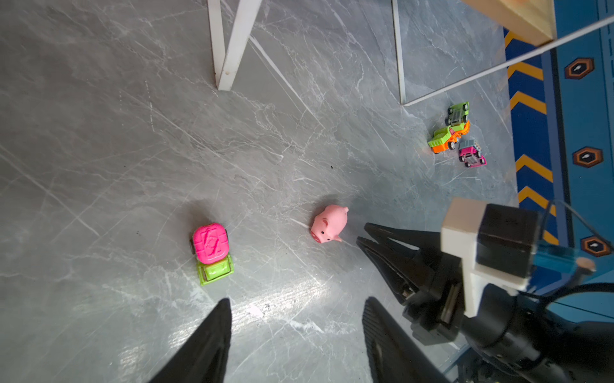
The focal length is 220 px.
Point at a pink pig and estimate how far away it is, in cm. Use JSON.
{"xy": [329, 222], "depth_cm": 23.8}
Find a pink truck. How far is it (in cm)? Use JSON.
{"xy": [470, 156], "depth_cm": 41.3}
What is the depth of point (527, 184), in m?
0.594
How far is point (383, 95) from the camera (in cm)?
32.6
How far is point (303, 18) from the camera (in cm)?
26.3
